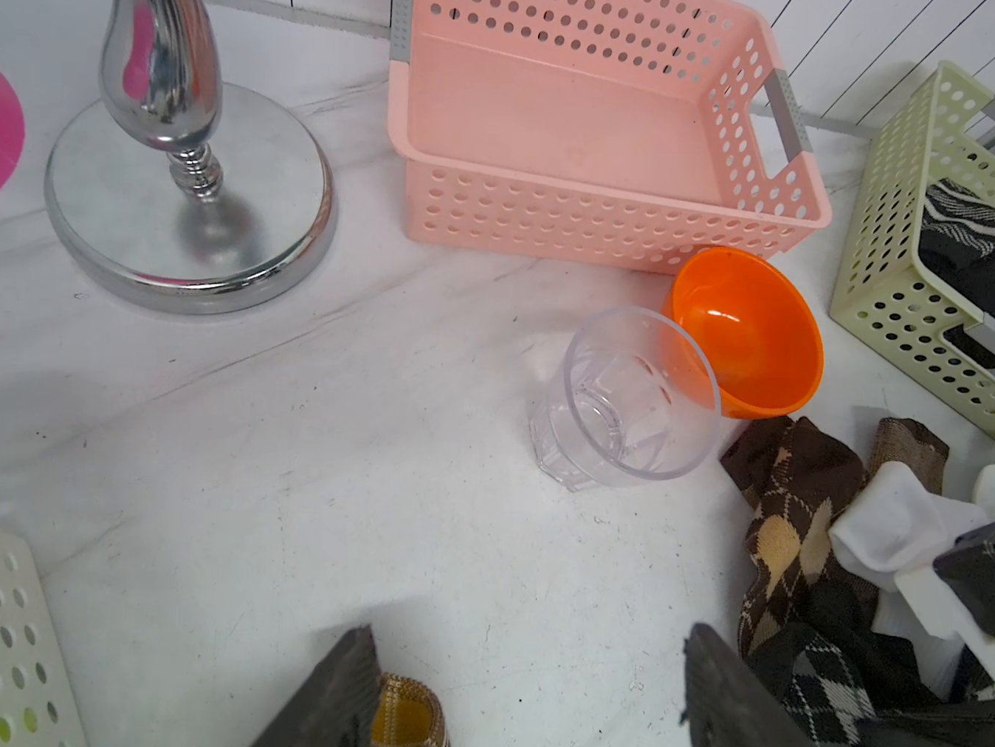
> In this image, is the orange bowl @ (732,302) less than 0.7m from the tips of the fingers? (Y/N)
Y
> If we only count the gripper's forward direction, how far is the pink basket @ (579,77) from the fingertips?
Estimated 429mm.
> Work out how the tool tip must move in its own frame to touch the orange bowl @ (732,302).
Move the gripper 156mm to the right, 35mm down and 272mm forward.
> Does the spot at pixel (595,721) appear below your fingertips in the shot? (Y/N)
Y.
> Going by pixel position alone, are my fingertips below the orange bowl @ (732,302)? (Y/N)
Y.
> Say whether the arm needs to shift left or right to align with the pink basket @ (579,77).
Going by the photo, right.
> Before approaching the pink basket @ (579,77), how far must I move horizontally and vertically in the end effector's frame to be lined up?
Go 59mm to the right and 101mm up.
